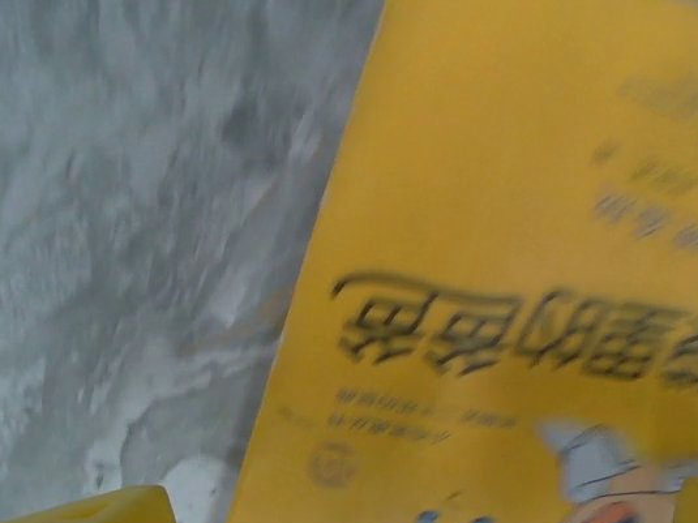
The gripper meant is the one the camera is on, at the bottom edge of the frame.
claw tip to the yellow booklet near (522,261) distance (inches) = 2
